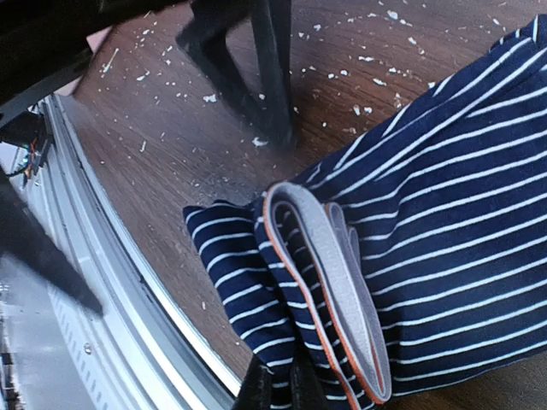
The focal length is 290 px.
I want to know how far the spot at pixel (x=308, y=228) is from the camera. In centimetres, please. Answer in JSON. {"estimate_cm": 9.6}
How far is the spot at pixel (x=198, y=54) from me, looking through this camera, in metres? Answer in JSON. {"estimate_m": 0.124}
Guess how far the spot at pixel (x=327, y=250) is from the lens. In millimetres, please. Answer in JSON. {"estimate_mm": 92}
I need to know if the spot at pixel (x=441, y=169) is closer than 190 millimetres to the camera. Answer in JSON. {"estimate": true}
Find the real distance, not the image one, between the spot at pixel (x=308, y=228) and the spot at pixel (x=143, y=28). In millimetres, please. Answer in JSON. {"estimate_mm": 279}
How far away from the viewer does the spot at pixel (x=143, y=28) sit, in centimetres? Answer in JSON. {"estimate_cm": 24.0}
